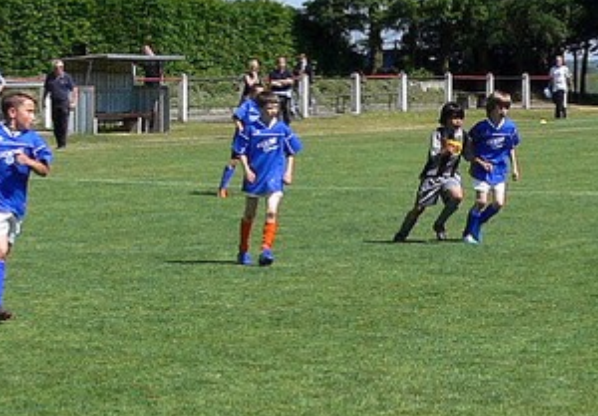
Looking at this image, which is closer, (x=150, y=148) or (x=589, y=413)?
(x=589, y=413)

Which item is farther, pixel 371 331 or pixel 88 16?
pixel 88 16

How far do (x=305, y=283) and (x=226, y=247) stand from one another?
3360 mm

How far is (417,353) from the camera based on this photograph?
506 inches

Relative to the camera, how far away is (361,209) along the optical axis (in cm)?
2484

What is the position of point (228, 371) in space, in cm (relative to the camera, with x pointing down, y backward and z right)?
(102, -1216, -44)

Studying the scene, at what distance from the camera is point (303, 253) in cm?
1930

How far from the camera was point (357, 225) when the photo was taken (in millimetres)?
22525

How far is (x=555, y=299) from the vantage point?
612 inches

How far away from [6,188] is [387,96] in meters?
43.8

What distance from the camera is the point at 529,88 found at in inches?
2448

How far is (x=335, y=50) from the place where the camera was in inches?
2662

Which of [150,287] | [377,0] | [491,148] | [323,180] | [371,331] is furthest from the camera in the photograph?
[377,0]

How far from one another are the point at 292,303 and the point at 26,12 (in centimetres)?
3943

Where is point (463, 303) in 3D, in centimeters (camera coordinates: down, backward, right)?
(76, -1536, 131)

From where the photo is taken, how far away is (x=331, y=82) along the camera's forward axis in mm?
54919

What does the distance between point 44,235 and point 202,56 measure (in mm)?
38979

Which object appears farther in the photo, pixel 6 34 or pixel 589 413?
pixel 6 34

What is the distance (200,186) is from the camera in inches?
1150

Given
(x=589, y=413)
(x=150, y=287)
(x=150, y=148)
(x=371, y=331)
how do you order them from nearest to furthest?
(x=589, y=413) → (x=371, y=331) → (x=150, y=287) → (x=150, y=148)

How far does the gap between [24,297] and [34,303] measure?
40 centimetres

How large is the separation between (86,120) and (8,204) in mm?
29557

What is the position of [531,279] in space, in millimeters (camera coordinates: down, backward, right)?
(629, -16935, 2035)
